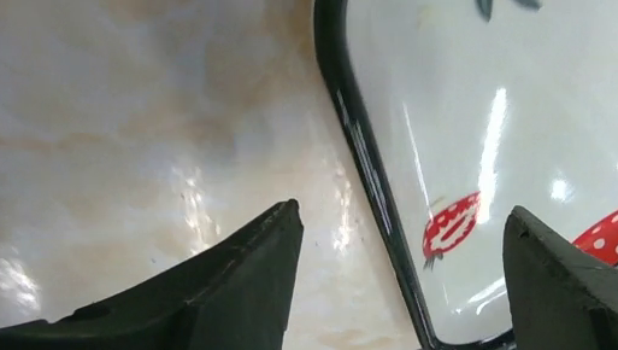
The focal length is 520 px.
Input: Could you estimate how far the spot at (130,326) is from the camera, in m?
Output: 0.070 metres
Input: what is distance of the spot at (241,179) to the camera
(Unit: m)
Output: 0.171 metres
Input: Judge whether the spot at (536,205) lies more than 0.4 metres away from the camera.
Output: no
